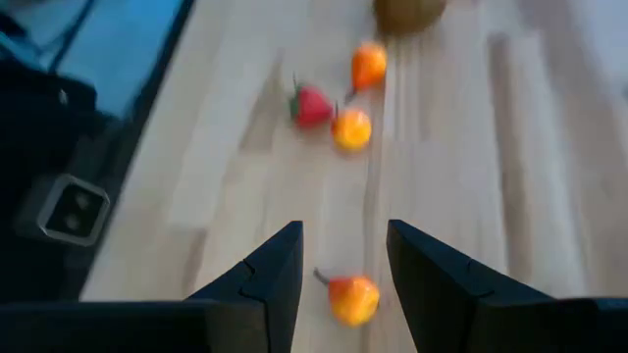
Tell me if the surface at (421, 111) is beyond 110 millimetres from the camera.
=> yes
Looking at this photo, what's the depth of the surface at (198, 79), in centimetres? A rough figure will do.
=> roughly 32 centimetres
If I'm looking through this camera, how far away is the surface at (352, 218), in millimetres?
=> roughly 242 millimetres
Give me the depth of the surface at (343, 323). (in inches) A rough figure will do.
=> roughly 8 inches
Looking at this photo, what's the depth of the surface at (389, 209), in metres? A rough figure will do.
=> roughly 0.24 metres
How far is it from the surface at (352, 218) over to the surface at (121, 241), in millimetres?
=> roughly 196 millimetres
